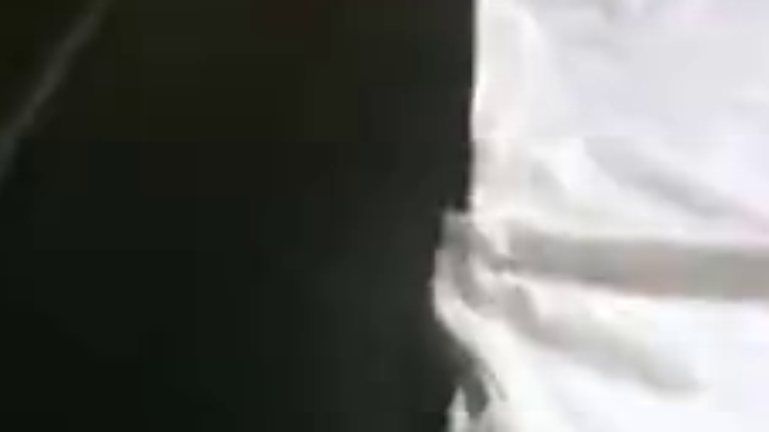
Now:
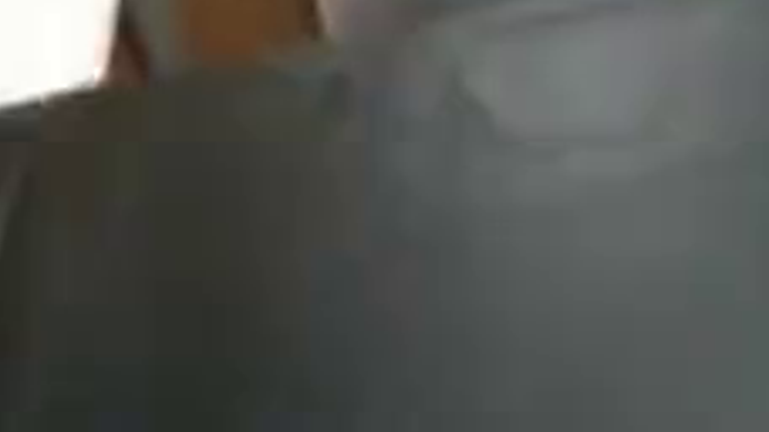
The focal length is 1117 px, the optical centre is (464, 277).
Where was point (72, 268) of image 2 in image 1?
[178, 4]
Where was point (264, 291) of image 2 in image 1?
[337, 30]
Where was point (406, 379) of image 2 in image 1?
[442, 92]
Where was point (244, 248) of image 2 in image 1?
[327, 0]
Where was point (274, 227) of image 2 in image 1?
out of view
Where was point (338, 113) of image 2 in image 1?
out of view
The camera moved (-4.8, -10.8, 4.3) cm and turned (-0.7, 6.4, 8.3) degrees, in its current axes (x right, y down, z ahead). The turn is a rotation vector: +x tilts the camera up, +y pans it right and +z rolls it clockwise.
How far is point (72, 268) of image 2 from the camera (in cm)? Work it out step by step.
In image 1: (178, 4)
Lens distortion: small
Corrected for the turn = (178, 4) rotated by (0.7, -6.4, -8.3) degrees = (0, 34)
Disparity in y = 34 − 268 = -234 px
Pixels from centre = 34 − 277 = -243 px
Depth = (focal length × move down − pixels from centre × move ahead) / disparity = (1117 × (-10.8) − (-243) × 4.3) / (-234) = (-12063.6 − (-1044.9)) / (-234) = -11018.7 / (-234) = 47.1 cm
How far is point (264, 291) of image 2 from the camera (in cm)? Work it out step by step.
In image 1: (337, 30)
Lens distortion: small
Corrected for the turn = (337, 30) rotated by (0.7, -6.4, -8.3) degrees = (172, 41)
Disparity in y = 41 − 291 = -250 px
Pixels from centre = 41 − 277 = -236 px
Depth = (focal length × move down − pixels from centre × move ahead) / disparity = (1117 × (-10.8) − (-236) × 4.3) / (-250) = (-12063.6 − (-1014.8)) / (-250) = -11048.8 / (-250) = 44.2 cm
